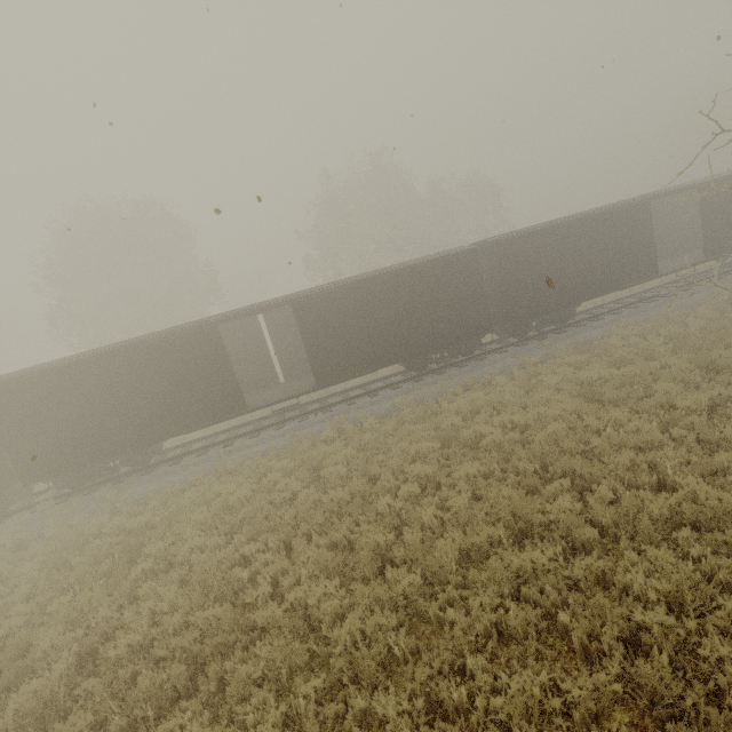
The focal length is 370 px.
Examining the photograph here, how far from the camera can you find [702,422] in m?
7.65

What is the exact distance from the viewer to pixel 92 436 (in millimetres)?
12961

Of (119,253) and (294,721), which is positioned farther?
(119,253)

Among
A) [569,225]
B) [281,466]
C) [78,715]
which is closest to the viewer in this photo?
[78,715]

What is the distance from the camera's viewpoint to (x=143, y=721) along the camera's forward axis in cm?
532

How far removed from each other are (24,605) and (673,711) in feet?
38.0

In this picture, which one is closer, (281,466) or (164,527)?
(164,527)

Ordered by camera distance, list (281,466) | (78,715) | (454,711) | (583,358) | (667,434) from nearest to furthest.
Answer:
(454,711)
(78,715)
(667,434)
(281,466)
(583,358)

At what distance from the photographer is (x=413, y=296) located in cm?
1483

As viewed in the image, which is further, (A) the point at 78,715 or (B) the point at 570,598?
(A) the point at 78,715

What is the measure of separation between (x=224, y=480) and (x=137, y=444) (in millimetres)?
4092

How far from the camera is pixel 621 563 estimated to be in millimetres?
5426

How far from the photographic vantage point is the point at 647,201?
1655cm

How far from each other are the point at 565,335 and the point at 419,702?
15879 millimetres

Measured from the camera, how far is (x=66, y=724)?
15.8ft

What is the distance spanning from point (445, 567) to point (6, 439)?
15032 millimetres

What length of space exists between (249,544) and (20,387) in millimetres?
10568

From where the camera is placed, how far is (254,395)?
1650 cm

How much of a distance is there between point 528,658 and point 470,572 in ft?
4.65

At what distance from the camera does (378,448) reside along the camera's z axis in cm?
1165

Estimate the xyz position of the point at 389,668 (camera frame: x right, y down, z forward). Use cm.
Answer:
(32, 419, 507)

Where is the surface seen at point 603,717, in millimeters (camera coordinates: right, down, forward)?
(2522, 3737, 3889)

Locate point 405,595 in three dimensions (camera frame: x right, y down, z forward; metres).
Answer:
(0.61, 3.53, 5.64)
